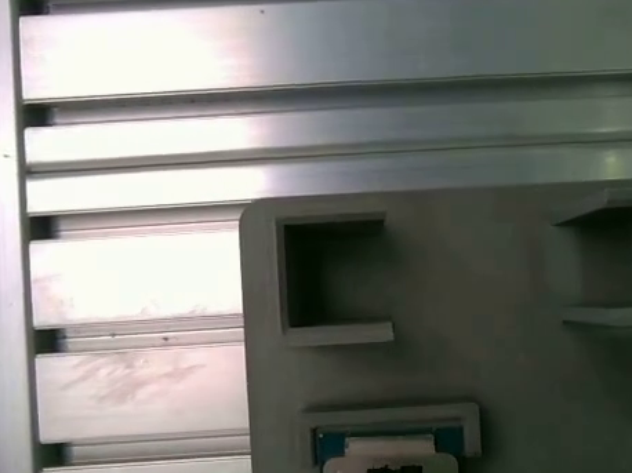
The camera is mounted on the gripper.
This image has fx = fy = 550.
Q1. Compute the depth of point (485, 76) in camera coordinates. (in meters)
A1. 0.196 meters

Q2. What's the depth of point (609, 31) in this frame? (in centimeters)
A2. 19.5 centimeters

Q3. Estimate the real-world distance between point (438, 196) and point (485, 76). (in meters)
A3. 0.048 meters

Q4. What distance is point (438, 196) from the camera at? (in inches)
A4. 7.4 inches

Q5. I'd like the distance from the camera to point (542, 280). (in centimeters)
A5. 18.2 centimeters

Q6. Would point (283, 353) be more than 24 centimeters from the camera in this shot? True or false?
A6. False

